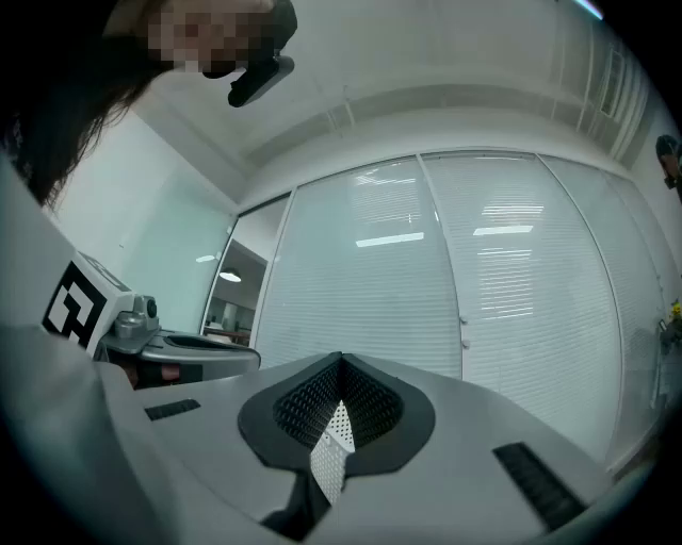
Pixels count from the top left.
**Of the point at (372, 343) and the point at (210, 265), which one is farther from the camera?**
the point at (210, 265)

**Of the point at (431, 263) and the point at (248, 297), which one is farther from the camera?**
the point at (248, 297)

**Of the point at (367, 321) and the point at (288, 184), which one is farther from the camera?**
the point at (288, 184)

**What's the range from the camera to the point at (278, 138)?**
5.9 ft

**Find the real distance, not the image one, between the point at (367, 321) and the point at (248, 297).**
4.5 ft

